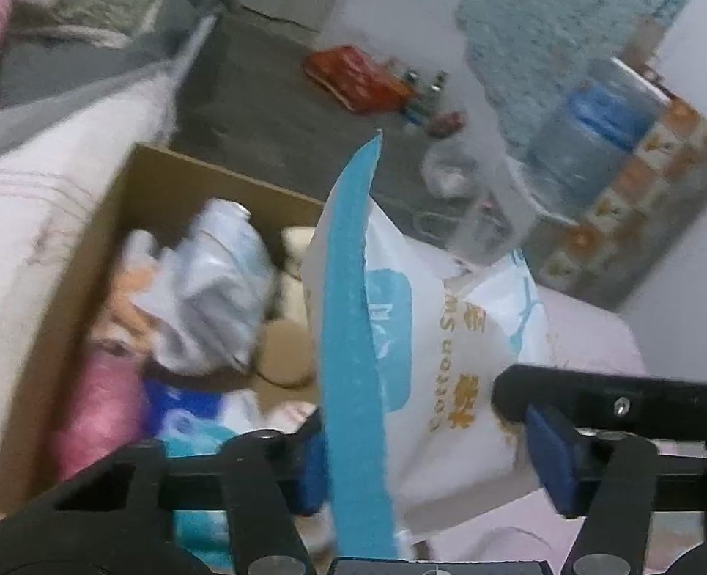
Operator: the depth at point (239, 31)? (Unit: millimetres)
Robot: 2284mm
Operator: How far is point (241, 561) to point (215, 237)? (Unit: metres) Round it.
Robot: 0.34m
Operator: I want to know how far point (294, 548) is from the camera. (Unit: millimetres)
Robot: 67mm
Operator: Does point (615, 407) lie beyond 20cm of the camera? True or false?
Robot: False
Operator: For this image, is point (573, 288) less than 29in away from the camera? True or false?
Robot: False
